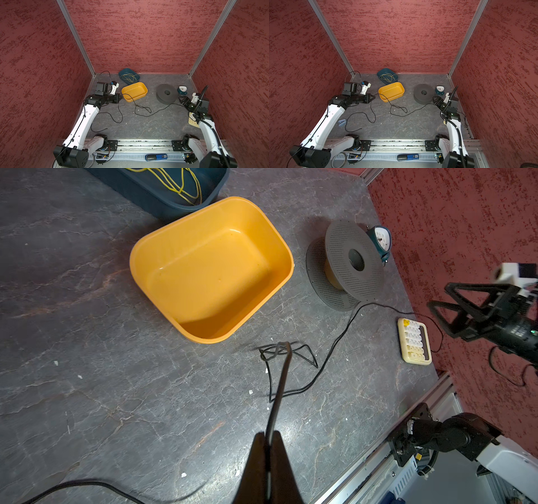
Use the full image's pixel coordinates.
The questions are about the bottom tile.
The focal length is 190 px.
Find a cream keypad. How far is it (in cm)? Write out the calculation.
Location: (414, 341)
Endpoints: (411, 320), (418, 364)
Size in pixels = sqrt((418 - 411)^2 + (364 - 320)^2) = 45 px
Actual size: about 12.6 cm
Depth = focal length * actual size / size in pixels = 190 * 12.6 / 45 = 53.2 cm
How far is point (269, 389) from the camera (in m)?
0.353
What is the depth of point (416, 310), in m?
0.699
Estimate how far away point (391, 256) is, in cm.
65.6
